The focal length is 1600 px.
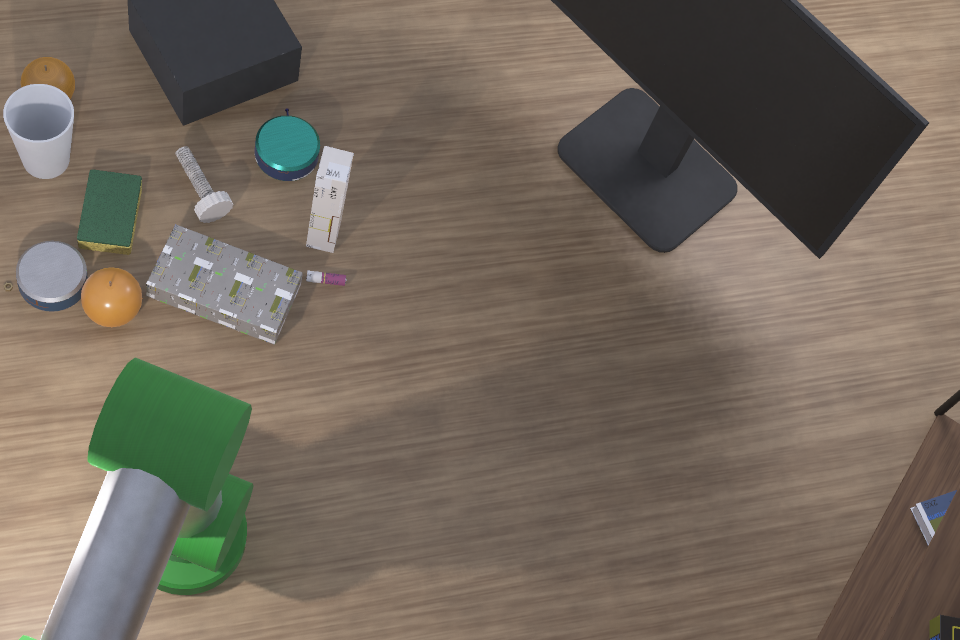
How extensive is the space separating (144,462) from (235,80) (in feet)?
2.579

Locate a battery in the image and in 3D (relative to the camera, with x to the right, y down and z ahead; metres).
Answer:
(326, 278), at (-0.197, -0.053, 2.054)

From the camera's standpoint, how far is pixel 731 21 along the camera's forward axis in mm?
1881

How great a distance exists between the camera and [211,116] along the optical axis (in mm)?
2139

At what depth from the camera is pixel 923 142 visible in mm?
2316

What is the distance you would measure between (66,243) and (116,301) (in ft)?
0.387

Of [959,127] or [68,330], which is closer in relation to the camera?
[68,330]

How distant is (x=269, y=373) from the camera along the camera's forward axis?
2.002m

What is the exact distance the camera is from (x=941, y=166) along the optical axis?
230.3cm

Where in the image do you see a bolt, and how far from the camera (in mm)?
(210, 199), 2035 mm

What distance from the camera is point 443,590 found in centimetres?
192.4

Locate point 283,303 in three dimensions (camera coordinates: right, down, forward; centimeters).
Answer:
(-24.6, -2.1, 200.3)

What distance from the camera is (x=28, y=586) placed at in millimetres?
1845

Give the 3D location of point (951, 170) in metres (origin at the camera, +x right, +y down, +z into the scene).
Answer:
(0.678, -0.215, 2.303)

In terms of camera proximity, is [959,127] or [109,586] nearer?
[109,586]

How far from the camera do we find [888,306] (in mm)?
2192

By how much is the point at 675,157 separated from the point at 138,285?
730mm

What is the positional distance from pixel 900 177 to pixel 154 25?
41.67 inches

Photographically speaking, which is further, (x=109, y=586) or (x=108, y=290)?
(x=108, y=290)
